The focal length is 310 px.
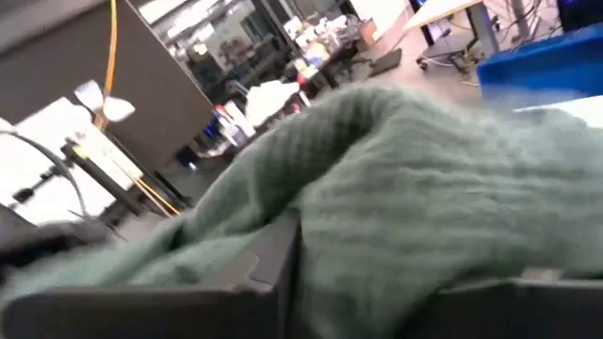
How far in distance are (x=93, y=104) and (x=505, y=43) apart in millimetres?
3112

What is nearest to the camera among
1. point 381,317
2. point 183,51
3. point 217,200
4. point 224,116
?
point 381,317

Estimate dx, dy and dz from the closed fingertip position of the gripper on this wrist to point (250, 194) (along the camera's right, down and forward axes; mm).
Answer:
(-29, -10, 1)

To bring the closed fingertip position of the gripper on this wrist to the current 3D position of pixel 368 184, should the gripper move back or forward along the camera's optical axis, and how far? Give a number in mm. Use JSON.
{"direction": "back", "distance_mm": 29}

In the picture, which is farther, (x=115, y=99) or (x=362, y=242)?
(x=115, y=99)

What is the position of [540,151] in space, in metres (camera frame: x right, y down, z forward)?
(0.067, -0.005, 0.084)

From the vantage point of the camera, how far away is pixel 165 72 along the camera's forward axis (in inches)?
100.68

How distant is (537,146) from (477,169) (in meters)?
0.023

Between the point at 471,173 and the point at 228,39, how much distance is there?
143.40 inches

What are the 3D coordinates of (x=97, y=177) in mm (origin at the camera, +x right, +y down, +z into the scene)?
(-840, 29, 1249)

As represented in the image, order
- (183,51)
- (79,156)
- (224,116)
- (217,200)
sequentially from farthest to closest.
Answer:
(183,51) > (224,116) > (79,156) > (217,200)

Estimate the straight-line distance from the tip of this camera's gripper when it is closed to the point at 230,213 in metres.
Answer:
0.038

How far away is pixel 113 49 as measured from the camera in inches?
91.95

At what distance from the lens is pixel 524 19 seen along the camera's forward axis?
2.178 metres

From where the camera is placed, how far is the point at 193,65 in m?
3.145

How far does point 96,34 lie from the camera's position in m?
2.287

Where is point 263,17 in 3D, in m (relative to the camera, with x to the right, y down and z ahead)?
(-0.420, -1.704, 3.377)

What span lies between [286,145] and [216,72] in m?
3.448

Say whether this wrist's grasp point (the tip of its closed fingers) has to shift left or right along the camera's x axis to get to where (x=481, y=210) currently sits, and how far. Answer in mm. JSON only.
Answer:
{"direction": "right", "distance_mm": 31}

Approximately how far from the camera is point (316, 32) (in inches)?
122.62

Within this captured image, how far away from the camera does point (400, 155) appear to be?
80mm

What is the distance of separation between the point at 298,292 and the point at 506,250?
49 mm

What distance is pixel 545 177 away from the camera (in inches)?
3.10

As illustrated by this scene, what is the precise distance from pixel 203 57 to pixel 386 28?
219.4 cm

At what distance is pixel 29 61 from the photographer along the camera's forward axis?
80.66 inches

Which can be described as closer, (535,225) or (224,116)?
(535,225)

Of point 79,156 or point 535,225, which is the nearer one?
point 535,225
